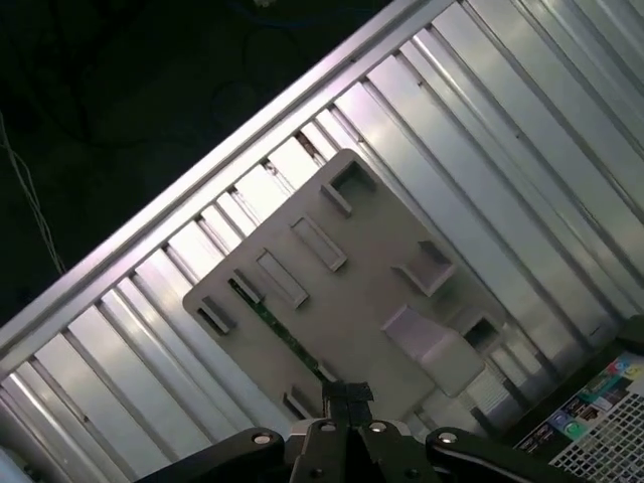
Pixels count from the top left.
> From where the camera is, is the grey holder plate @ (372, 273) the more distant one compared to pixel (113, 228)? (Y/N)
N
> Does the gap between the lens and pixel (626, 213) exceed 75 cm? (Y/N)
N
